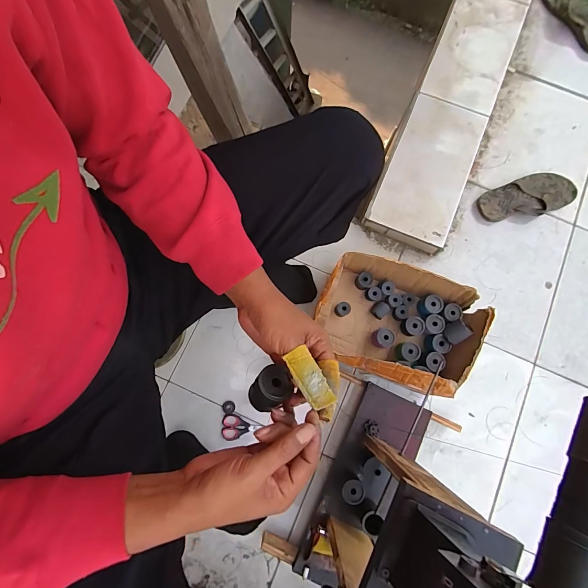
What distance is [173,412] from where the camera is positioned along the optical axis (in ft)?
2.497

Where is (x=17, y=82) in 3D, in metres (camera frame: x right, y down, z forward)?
(-0.160, -0.122, 0.186)

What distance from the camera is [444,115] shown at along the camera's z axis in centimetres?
88.6

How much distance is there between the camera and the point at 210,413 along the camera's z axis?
0.766 metres

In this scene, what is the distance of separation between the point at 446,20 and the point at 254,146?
0.929 meters

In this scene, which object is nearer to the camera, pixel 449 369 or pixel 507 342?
pixel 449 369

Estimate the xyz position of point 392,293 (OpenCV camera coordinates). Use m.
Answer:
(0.240, -0.002, 0.783)

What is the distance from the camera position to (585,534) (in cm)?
21.9

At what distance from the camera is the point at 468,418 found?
30.29 inches

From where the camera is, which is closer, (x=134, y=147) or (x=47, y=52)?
(x=47, y=52)

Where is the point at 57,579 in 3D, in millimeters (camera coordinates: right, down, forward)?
(-204, 246, 277)

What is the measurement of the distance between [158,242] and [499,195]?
2.883 ft

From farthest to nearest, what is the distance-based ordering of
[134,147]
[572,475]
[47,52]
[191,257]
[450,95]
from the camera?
[450,95], [191,257], [134,147], [572,475], [47,52]

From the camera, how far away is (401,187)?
0.837 meters

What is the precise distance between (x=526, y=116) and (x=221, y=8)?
111.0 cm

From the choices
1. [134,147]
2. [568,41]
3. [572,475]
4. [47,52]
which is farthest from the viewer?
[568,41]

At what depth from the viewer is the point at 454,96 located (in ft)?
2.915

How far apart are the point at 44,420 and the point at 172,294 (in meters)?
0.221

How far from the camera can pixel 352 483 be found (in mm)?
631

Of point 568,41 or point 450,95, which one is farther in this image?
point 568,41

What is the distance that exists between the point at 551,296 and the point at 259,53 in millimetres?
1671

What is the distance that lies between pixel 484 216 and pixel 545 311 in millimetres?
288

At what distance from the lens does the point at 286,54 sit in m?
2.012
